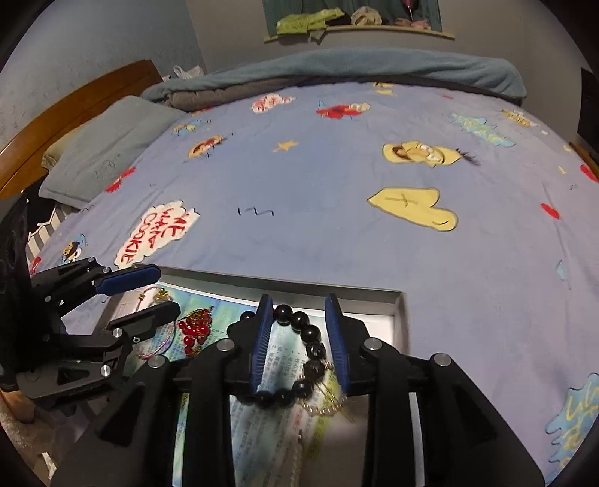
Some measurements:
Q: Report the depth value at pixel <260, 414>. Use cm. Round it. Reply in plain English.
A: The distance from the camera to pixel <260, 414> is 13 cm.
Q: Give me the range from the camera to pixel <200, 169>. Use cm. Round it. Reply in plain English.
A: The camera is separated from pixel <200, 169> by 42 cm.
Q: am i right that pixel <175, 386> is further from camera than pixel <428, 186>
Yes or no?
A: no
